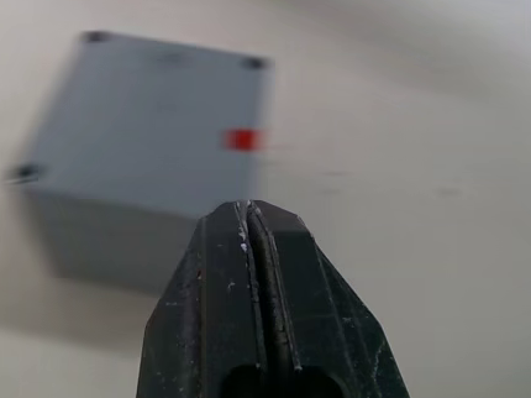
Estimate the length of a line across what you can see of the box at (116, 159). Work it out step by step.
True size: about 6.9 cm
Edges: (28, 146), (252, 181)
Size in pixels = sqrt((252 - 28)^2 + (181 - 146)^2) = 227 px
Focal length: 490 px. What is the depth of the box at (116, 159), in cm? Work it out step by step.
Depth = focal length * true size / size in pixels = 490 * 6.9 / 227 = 14.9 cm
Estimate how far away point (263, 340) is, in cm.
6.3
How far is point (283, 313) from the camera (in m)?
0.064
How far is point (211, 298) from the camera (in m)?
0.066
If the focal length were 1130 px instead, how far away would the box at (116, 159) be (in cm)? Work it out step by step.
Depth = focal length * true size / size in pixels = 1130 * 6.9 / 227 = 34.3 cm
